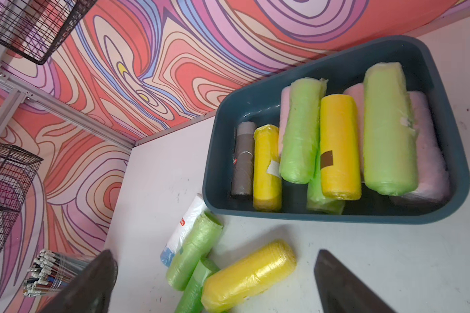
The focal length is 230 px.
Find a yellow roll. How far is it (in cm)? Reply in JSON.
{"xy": [338, 119], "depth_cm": 31.2}
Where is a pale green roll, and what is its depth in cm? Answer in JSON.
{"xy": [390, 132], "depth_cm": 26.3}
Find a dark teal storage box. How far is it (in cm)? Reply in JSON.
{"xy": [252, 103], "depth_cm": 51.0}
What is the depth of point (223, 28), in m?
0.46
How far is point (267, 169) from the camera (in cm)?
39.6
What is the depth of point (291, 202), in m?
0.39
